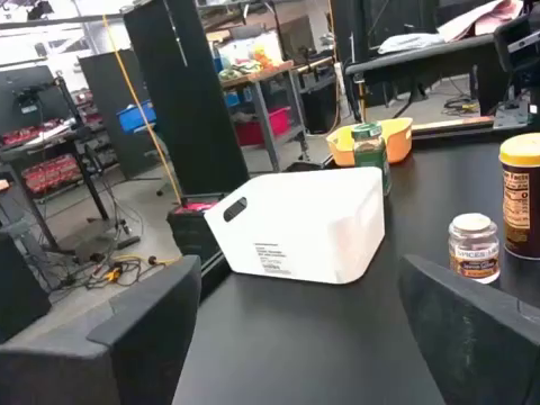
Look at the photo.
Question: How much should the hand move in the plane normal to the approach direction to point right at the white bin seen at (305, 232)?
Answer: right: 2.7 centimetres, then down: 9.4 centimetres

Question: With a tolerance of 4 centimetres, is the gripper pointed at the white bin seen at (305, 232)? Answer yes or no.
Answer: no

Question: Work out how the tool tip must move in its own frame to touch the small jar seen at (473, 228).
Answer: right: 16.8 centimetres, then down: 7.1 centimetres, then forward: 19.3 centimetres

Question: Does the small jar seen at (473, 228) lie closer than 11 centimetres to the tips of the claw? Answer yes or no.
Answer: no

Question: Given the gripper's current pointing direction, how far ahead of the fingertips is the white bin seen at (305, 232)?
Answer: approximately 23.8 centimetres

